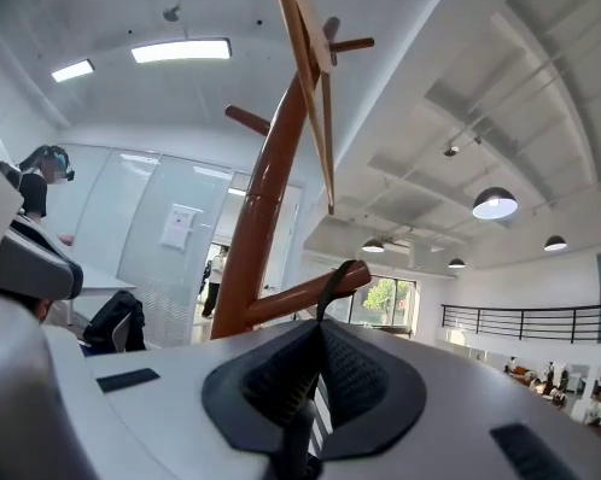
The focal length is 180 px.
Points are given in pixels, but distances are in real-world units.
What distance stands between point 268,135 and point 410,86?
1.036 meters

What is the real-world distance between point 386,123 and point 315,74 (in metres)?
1.051

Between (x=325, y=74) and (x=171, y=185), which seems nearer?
(x=325, y=74)

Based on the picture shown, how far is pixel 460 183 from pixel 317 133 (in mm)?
4315

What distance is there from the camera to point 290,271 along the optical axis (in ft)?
7.078

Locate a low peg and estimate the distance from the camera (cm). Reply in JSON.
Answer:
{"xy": [284, 303], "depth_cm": 12.1}

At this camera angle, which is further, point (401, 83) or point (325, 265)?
point (325, 265)

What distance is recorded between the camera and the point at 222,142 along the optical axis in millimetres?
2372

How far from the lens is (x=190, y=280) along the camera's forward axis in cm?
200.0

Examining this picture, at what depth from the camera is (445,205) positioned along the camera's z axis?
346.3 centimetres

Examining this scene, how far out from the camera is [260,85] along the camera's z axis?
200.5 centimetres

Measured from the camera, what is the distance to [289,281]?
2133 mm

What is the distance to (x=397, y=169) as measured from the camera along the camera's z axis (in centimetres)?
301.9

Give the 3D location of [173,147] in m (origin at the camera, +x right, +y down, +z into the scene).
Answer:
(-1.900, -1.316, 2.240)

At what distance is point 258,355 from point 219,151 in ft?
9.338

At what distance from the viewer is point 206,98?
213.0 centimetres

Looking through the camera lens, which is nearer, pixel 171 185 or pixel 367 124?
pixel 367 124

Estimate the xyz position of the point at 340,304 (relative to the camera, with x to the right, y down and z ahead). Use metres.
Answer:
(1.264, 2.082, 5.583)
